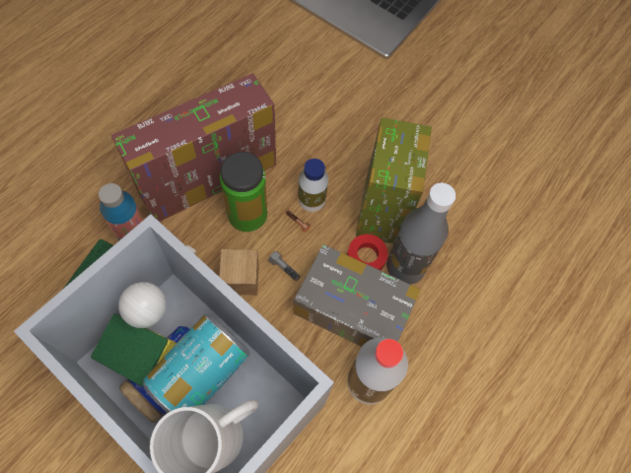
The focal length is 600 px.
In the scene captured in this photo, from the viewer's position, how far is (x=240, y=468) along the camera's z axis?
777mm

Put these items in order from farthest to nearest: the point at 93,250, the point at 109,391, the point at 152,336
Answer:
the point at 93,250 → the point at 109,391 → the point at 152,336

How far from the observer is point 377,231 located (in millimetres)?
889

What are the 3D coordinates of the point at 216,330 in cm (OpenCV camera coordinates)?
(-11.3, 10.8, 68.8)

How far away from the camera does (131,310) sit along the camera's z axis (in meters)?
0.72

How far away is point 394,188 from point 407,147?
0.06 metres

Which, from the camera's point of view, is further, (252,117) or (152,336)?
(252,117)

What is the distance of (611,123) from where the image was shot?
1.03 meters

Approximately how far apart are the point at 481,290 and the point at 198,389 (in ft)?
1.47

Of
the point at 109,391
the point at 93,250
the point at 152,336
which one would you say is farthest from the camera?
the point at 93,250

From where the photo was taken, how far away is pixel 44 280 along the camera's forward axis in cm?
87.1

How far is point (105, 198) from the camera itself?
2.621ft

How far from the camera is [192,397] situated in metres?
0.68

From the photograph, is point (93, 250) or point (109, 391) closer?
point (109, 391)

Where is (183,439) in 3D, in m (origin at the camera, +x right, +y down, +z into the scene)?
(-0.148, 0.229, 0.675)

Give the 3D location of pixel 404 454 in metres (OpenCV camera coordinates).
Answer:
(0.119, 0.290, 0.796)

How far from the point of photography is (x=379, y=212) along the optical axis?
834 mm

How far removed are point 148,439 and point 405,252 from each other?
0.41 m

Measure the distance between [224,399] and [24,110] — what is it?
0.58 m

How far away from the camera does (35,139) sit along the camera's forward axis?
96.6 centimetres

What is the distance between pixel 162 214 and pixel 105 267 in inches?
8.09

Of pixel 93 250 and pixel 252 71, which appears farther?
pixel 252 71

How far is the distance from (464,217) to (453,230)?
0.03m
